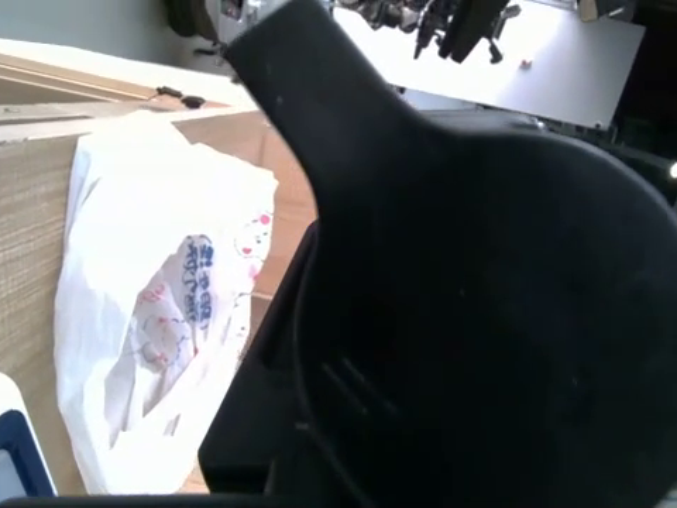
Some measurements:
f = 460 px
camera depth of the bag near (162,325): 47 centimeters
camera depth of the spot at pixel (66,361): 29 centimeters
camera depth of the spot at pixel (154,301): 44 centimeters
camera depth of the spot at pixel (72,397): 28 centimeters
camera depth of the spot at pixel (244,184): 37 centimeters
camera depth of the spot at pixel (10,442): 21 centimeters
